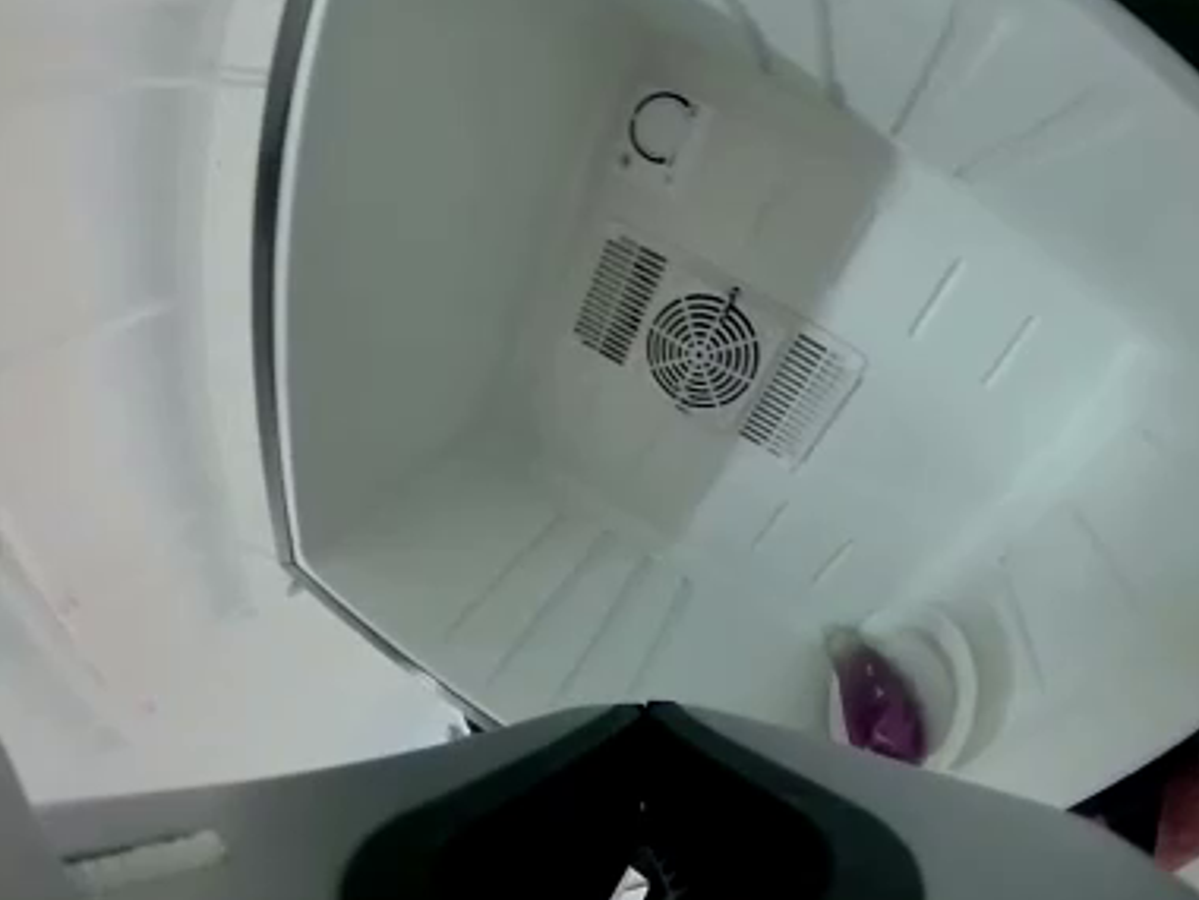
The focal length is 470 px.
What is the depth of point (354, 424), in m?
0.253
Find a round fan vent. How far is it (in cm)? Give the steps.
Position in the image: (714, 345)
Edge pixels: (702, 292), (702, 408)
Size in pixels = 408 − 292 = 116 px
True size ≈ 8.5 cm
Distance from the camera = focal length × true size / size in pixels = 470 × 8.5 / 116 = 34.4 cm
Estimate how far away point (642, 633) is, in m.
0.357
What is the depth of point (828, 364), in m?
0.313
